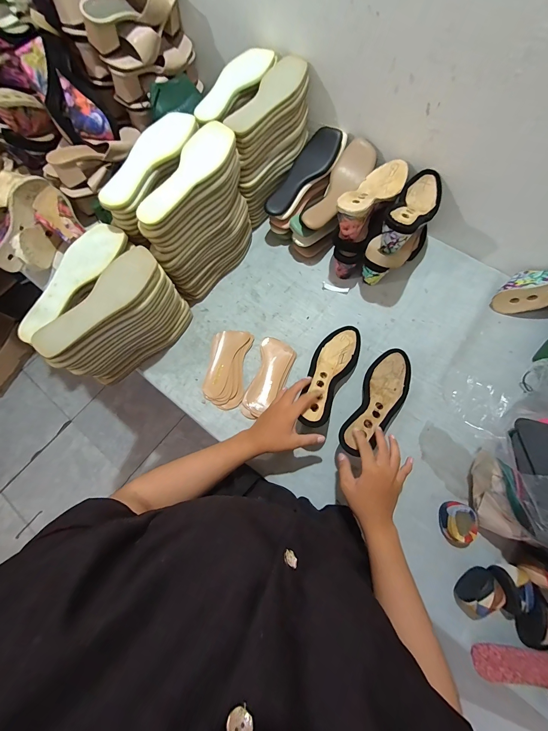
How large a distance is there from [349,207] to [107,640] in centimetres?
61.4

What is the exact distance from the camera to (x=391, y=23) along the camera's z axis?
48.0 cm

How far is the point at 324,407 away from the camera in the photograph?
53.0 cm

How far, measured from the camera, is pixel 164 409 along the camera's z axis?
139.5 centimetres

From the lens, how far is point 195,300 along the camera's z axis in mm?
704

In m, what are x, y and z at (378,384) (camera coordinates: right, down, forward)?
(0.210, 0.038, 0.601)

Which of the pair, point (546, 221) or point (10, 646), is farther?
point (546, 221)

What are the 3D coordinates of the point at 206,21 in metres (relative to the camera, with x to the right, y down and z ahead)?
(-0.159, -0.804, 0.697)

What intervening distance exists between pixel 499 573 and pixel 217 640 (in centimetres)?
51.5

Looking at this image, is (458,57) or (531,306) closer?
(458,57)

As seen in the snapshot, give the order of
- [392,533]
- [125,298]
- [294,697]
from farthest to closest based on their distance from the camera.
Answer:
[125,298] → [392,533] → [294,697]

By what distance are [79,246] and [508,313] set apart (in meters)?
0.873

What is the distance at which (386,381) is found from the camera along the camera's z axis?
1.987 feet

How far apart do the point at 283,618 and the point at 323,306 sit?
586mm

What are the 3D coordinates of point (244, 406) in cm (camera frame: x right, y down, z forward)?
(-6.0, 8.5, 61.3)

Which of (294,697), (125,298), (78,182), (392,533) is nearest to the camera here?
(294,697)

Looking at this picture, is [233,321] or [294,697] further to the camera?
[233,321]

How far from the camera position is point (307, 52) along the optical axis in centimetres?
59.2

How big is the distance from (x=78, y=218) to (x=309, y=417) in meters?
0.763

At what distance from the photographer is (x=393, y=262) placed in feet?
2.005

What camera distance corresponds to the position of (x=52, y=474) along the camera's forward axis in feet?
4.420

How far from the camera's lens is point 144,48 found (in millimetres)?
656

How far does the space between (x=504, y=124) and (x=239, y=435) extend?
69.2cm
